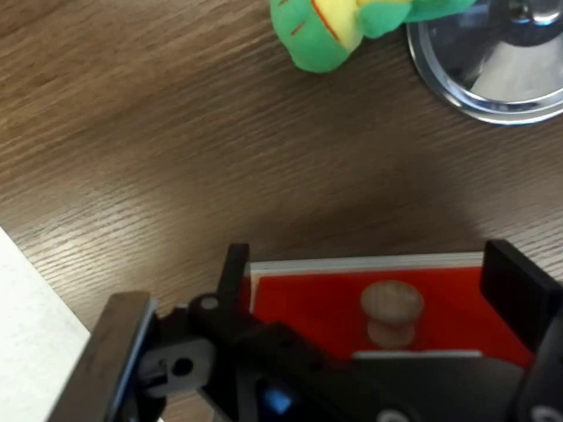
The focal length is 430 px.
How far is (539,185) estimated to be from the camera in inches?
7.71

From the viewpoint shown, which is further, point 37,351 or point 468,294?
point 37,351

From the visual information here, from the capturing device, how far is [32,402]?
123.0cm

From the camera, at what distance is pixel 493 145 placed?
0.621 feet

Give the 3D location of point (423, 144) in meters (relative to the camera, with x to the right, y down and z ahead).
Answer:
(0.064, -0.030, 0.191)

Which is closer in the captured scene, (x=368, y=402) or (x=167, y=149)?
(x=368, y=402)

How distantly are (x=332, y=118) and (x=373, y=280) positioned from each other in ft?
0.252

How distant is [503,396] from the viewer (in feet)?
0.272

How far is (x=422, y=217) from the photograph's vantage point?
0.207 m

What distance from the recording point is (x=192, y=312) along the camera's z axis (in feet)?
0.363

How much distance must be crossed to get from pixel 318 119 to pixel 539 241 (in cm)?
12.6

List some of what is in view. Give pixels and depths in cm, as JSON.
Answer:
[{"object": "closed drawer", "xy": [325, 305], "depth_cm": 18.8}, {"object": "knob", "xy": [392, 308], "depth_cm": 16.5}]

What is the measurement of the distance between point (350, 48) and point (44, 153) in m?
0.150

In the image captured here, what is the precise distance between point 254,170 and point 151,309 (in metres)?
0.104

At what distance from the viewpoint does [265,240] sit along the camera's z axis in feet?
0.717

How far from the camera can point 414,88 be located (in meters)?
0.181

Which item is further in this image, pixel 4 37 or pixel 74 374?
pixel 4 37

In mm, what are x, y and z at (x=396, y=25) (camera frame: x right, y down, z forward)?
(39, -62, 143)
